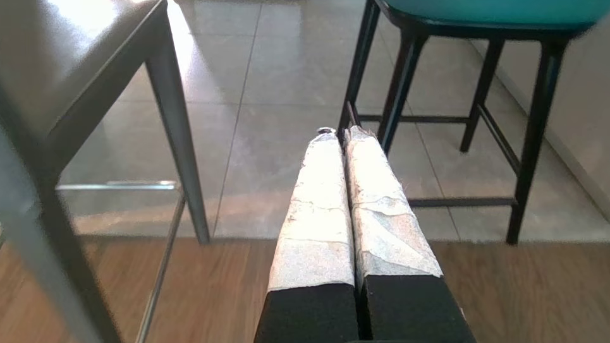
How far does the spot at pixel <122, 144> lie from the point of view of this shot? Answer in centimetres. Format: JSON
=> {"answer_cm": 124.0}
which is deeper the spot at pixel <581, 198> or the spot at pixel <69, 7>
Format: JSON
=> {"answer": "spot at pixel <581, 198>"}
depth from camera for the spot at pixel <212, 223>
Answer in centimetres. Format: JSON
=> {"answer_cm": 102.1}
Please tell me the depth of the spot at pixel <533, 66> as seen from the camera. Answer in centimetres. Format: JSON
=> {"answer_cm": 132.9}
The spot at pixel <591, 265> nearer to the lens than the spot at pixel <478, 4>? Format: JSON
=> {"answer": false}
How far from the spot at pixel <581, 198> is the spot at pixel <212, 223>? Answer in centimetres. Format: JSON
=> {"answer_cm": 100.5}
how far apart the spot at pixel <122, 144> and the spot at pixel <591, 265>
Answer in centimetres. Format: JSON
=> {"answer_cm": 129.1}
